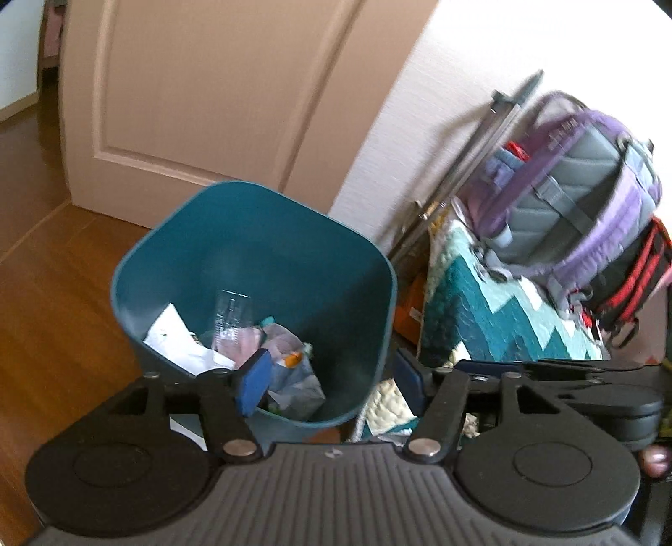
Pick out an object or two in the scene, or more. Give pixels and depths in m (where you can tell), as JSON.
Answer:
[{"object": "teal trash bin", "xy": [261, 234], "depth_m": 0.371}, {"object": "purple backpack", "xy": [579, 189], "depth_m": 0.421}, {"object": "beige door", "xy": [219, 92], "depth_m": 0.520}, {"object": "teal zigzag quilt", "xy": [504, 318], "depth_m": 0.492}, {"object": "clear plastic container", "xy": [231, 315]}]

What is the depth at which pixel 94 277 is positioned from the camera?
61.8 centimetres

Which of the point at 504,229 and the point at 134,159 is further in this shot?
the point at 134,159

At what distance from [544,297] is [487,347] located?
32.0 centimetres

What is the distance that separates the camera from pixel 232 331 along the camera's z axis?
1.424ft

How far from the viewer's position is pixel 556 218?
480 millimetres

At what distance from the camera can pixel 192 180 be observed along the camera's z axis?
26.23 inches

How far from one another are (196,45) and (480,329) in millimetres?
720

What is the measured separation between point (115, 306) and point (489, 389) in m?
0.23

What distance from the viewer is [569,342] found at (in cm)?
55.2

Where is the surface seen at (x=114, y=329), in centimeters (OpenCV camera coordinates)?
(-49.5, 11.5, 57.6)

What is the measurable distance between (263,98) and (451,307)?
1.701ft

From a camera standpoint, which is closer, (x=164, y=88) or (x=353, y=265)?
(x=353, y=265)

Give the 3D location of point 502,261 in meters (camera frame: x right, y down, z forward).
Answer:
(0.339, -0.035, 0.568)

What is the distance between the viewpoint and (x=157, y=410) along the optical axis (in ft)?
0.23

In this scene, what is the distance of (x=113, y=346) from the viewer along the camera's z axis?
1.811 feet

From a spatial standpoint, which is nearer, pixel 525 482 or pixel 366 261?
pixel 525 482

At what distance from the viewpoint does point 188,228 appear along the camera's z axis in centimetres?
30.0
